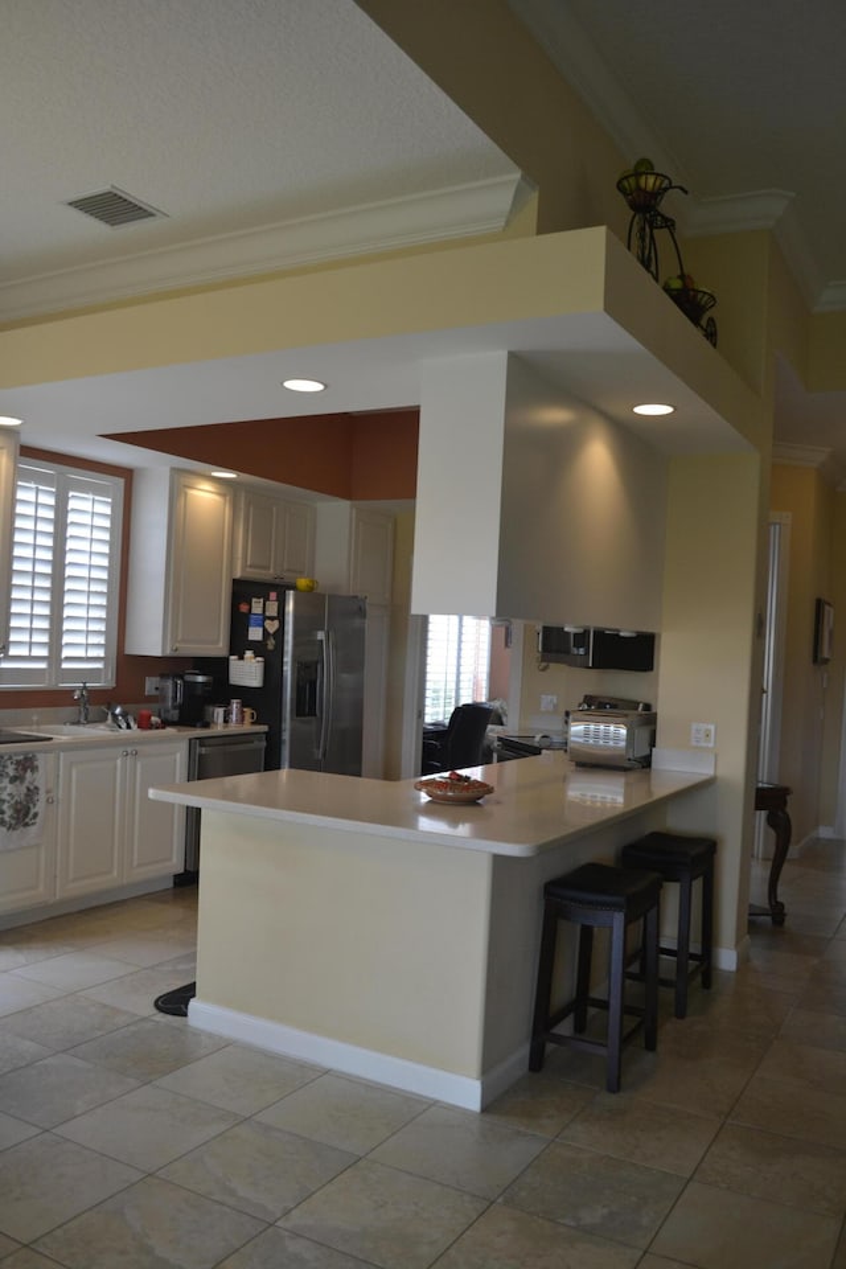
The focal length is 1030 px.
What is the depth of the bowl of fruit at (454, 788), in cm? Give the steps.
Endpoints: (416, 782), (491, 794)
Actual size ≈ 26.2 cm
Size in pixels = √((491 − 416)² + (794 − 782)²) = 76 px
Depth = focal length × actual size / size in pixels = 1030 × 26.2 / 76 = 355.1 cm
